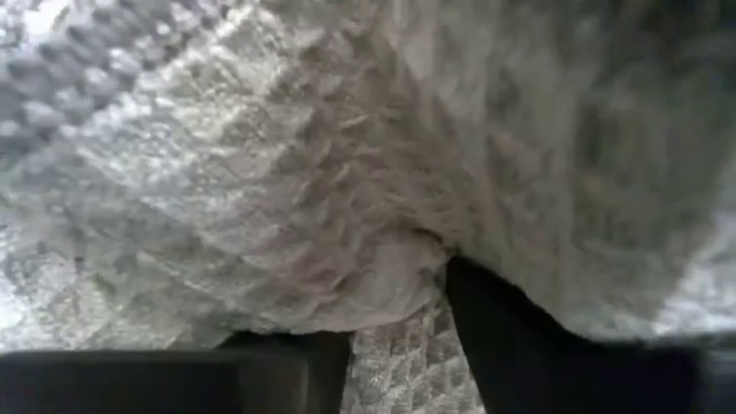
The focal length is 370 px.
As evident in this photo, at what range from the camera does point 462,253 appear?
0.331 feet

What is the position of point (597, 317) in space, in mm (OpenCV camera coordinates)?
(40, 19, 66)

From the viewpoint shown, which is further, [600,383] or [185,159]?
[185,159]

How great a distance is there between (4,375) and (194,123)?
0.167 ft

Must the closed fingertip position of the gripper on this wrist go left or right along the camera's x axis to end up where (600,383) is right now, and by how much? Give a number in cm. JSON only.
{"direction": "right", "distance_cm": 1.9}

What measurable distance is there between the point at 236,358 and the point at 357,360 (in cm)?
8.1

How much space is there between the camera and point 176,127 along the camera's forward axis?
0.244ft

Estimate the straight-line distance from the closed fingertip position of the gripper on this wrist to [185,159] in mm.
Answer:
66

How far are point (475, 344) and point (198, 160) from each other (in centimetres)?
7.3

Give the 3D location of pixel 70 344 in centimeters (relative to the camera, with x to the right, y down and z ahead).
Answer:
(-7.0, 3.2, 8.6)

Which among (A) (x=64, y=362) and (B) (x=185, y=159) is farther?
(B) (x=185, y=159)

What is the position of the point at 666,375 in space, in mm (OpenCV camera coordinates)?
(32, 18, 40)

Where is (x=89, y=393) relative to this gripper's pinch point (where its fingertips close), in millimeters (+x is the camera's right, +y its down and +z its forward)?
(-38, -1, -73)

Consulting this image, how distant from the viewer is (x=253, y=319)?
0.09 metres

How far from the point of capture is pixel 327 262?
9.1 cm

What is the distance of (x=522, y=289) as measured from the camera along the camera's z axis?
0.262ft

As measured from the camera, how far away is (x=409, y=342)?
111mm

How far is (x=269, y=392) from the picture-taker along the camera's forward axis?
1.54 inches

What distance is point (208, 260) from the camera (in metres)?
0.08

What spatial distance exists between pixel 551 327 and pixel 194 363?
0.187 feet

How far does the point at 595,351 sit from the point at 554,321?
11 mm

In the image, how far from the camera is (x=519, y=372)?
0.07 m
